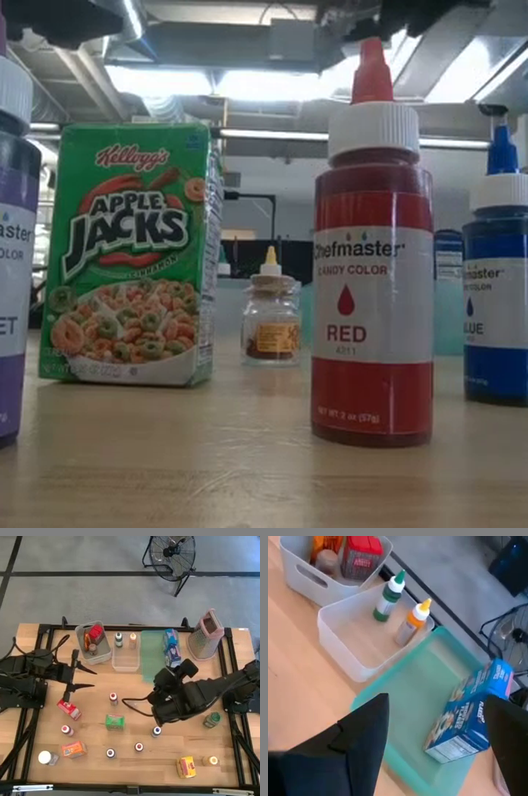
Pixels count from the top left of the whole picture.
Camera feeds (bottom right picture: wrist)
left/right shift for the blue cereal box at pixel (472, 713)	64 mm to the right
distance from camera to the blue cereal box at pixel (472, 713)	317 mm
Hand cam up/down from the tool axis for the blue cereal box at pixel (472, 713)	down
